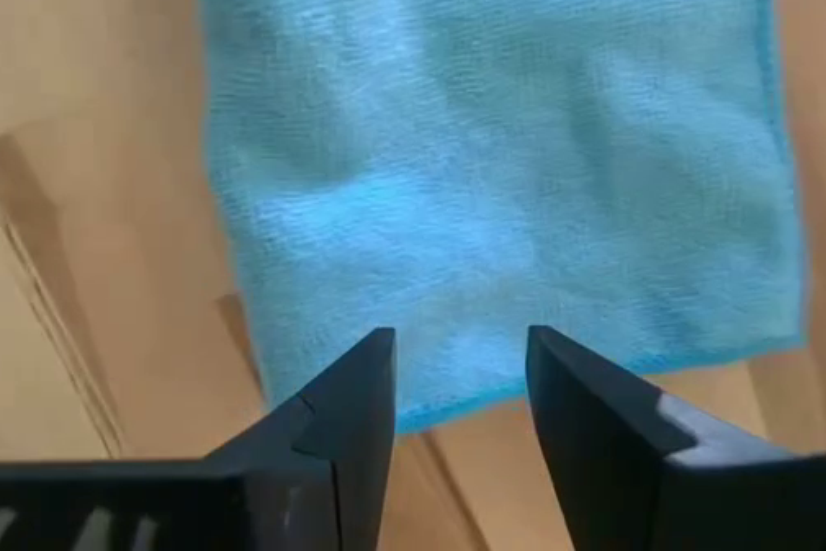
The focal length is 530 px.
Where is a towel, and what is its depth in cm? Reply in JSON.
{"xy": [499, 161], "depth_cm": 13.9}
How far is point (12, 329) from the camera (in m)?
0.15
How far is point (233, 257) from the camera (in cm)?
14.3
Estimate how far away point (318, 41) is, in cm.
13.1
